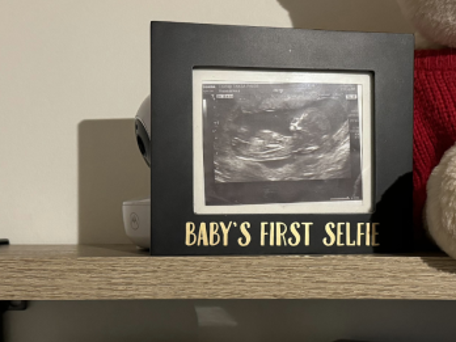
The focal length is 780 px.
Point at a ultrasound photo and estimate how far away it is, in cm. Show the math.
Pixel: (282, 143)
Edges: (203, 143), (362, 143)
Span in pixels = 362 − 203 = 159 px
True span ≈ 9.0 cm
Distance from the camera = focal length × true span ÷ span in pixels = 780 × 9.0 ÷ 159 = 44.2 cm
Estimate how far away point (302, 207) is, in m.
0.439
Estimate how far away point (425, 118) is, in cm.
45.9
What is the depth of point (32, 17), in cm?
59.4
